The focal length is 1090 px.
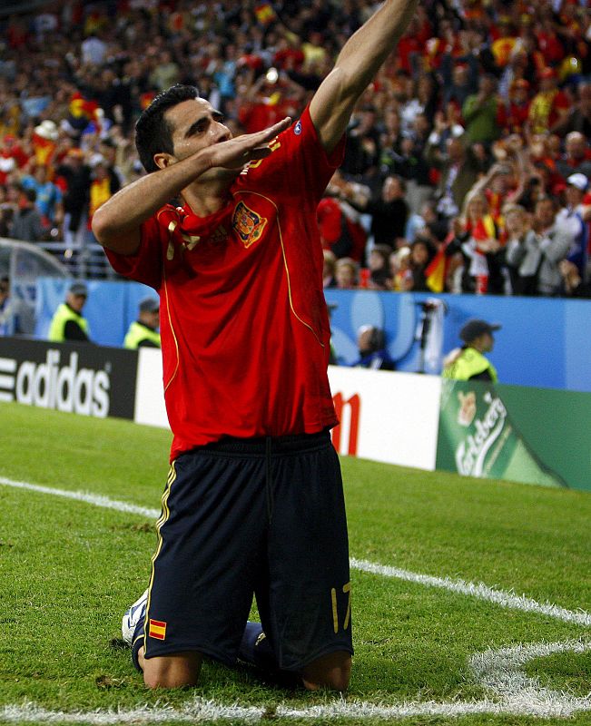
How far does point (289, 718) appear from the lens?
3.23 metres

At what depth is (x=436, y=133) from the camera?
13.5m

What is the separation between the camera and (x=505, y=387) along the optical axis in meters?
8.84

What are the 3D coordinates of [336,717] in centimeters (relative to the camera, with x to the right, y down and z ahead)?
(12, 105, 324)

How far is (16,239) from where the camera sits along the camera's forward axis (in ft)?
59.8

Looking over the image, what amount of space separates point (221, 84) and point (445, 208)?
732 cm

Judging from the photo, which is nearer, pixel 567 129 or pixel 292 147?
pixel 292 147

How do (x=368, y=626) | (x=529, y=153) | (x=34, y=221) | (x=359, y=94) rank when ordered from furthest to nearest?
(x=34, y=221) → (x=529, y=153) → (x=368, y=626) → (x=359, y=94)

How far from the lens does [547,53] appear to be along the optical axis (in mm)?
13648

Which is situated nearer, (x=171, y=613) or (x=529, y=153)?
(x=171, y=613)

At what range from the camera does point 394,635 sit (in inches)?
168

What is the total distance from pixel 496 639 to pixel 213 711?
57.5 inches

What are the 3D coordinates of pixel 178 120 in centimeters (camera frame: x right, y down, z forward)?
(-37, -76, 343)

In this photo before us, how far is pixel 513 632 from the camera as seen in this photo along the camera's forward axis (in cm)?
440

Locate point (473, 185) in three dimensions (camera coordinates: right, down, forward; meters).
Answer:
(2.05, -2.05, 12.58)

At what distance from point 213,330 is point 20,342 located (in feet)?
34.3

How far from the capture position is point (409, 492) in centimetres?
819

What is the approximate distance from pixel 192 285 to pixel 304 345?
404mm

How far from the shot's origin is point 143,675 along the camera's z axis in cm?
353

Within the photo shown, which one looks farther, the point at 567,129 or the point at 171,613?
the point at 567,129

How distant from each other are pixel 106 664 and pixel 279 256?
1.52 metres

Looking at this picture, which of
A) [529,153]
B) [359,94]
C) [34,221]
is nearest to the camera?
[359,94]

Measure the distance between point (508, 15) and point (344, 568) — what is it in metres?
12.3
